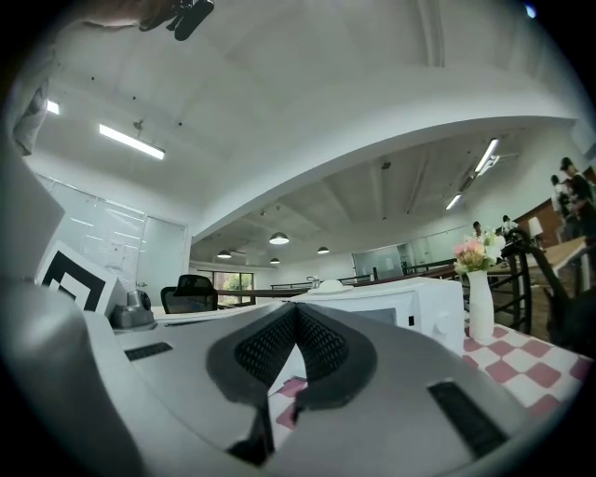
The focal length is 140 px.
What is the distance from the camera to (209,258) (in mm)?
4857

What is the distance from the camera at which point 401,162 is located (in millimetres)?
2581

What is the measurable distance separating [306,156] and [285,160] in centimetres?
32.7

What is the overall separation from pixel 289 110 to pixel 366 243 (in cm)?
465.1

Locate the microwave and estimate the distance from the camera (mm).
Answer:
[396, 303], 257 mm

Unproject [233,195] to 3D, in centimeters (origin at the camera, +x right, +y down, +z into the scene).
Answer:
(-109.1, -66.9, 216.9)

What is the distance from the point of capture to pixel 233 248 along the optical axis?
540.0cm

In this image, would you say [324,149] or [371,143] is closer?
[371,143]

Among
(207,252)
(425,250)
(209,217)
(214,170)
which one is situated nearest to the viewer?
(209,217)

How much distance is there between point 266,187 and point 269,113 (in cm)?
159.2

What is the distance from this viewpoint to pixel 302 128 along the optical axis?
5.526 ft

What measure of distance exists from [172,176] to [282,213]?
3.215 m

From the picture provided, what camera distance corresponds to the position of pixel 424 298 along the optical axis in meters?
0.207

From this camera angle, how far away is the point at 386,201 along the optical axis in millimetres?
3992

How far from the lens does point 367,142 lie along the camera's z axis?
111.6 centimetres

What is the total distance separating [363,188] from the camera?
3562mm

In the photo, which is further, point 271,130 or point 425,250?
point 425,250

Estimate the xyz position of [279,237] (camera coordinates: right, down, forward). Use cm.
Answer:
(-50.6, 4.4, 369.3)
